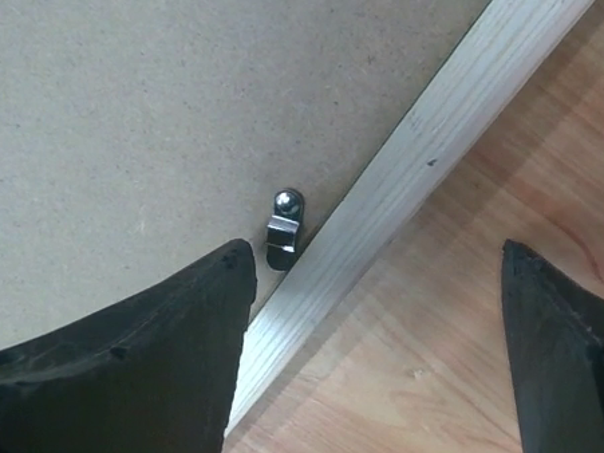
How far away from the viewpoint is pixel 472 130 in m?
0.127

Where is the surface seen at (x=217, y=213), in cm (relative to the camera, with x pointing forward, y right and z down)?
(16.7, -2.3, -0.4)

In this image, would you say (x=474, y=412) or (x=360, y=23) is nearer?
(x=360, y=23)

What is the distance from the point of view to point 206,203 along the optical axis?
0.167 meters

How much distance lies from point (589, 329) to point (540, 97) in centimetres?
6.2

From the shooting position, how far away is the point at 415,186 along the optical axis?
0.137m

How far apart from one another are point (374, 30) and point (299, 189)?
0.047 metres

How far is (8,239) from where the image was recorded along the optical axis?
20.2 cm

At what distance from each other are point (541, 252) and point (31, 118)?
14.7cm

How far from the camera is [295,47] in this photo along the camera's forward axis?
13.7cm

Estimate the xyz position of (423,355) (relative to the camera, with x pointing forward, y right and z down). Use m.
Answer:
(0.170, 0.036, 0.038)

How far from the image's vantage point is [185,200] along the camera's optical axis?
0.169 m

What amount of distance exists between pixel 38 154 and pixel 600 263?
162 millimetres

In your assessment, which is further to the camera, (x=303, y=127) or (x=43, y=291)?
(x=43, y=291)

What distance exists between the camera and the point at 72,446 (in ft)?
0.240

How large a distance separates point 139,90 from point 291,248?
0.058 m

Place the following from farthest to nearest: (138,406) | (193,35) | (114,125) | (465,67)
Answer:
(114,125) → (193,35) → (465,67) → (138,406)

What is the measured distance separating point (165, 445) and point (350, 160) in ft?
0.251

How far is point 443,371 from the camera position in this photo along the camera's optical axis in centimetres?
17.0

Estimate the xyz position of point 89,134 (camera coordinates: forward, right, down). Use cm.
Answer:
(17.1, -5.9, -2.6)

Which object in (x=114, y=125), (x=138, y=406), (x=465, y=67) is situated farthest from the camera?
(x=114, y=125)

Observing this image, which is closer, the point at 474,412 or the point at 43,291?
the point at 474,412

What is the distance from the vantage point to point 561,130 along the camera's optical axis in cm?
12.6
